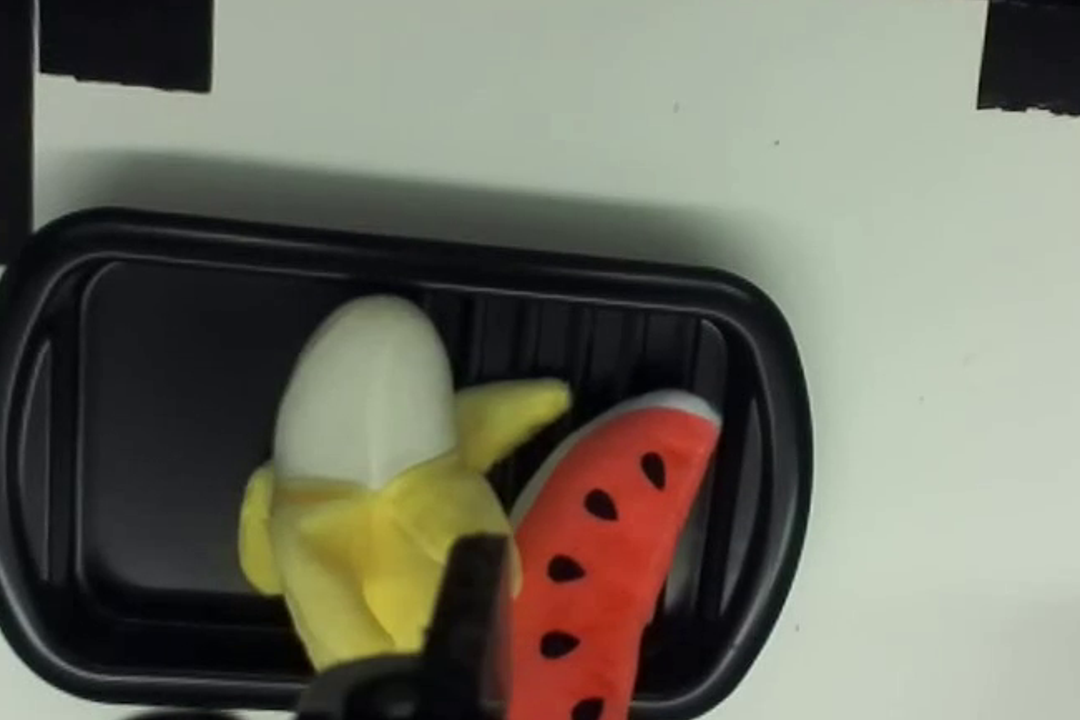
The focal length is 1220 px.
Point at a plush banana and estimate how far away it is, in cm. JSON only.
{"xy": [368, 491], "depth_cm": 34.6}
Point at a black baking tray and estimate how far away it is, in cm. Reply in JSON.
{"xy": [153, 308], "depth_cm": 37.6}
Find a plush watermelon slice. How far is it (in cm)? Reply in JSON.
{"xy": [612, 491], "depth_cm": 36.3}
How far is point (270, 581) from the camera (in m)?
0.385
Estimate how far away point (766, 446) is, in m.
0.386
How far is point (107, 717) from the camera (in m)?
0.411
